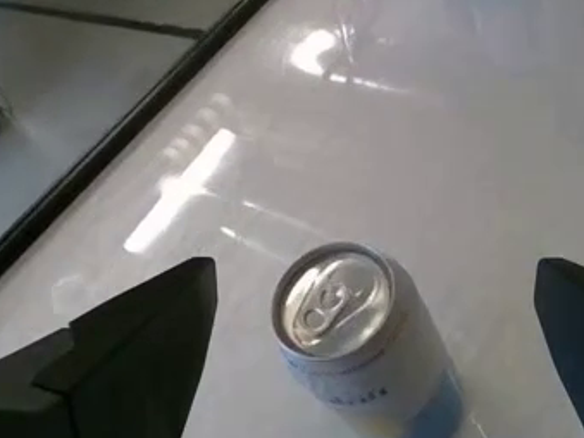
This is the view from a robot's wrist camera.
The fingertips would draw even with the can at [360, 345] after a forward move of 8.2 cm.
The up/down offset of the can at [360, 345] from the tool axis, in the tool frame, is 7.3 cm down.
